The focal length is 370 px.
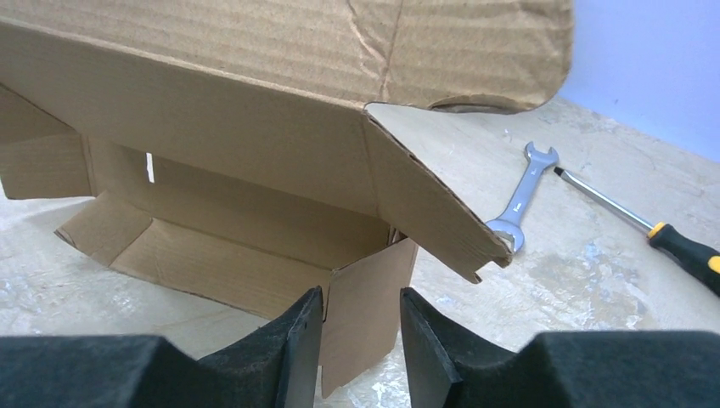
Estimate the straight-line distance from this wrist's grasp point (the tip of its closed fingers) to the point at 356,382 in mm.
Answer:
95

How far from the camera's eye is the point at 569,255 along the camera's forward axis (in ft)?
0.958

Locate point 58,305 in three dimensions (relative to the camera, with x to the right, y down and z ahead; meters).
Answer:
(-0.189, 0.059, 0.223)

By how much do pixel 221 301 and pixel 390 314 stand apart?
11.7 centimetres

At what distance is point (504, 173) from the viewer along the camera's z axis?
35.9cm

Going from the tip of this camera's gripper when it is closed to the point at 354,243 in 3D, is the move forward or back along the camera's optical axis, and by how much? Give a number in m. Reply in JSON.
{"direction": "forward", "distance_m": 0.074}

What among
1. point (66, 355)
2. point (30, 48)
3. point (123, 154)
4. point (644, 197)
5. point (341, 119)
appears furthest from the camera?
point (644, 197)

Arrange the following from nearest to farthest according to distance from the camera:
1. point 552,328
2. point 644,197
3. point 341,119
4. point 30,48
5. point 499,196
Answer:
1. point 341,119
2. point 30,48
3. point 552,328
4. point 499,196
5. point 644,197

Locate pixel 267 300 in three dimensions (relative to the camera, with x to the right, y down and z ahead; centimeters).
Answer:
(-6.5, 5.9, 23.8)

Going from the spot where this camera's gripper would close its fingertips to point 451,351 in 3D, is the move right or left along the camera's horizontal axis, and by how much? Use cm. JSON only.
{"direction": "right", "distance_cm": 1.8}

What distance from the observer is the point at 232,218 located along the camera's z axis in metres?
0.242

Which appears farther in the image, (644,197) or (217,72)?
(644,197)

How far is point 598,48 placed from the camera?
1.532 ft

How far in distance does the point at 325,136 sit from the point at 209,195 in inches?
6.21

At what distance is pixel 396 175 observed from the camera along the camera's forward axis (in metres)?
0.103

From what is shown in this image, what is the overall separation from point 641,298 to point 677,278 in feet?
0.154

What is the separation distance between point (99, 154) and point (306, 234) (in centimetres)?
13.4

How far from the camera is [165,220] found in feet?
0.881

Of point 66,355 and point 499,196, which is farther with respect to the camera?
point 499,196

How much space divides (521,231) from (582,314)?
0.241 feet

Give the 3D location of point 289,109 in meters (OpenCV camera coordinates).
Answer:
(-0.020, -0.025, 0.094)

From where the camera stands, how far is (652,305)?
0.267 meters

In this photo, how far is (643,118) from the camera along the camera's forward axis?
470 mm

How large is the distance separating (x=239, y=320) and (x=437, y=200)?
0.175 meters

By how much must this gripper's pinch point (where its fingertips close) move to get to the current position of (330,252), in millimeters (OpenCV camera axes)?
(-21, 2, 89)

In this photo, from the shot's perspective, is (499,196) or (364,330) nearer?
(364,330)

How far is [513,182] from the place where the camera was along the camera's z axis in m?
0.351
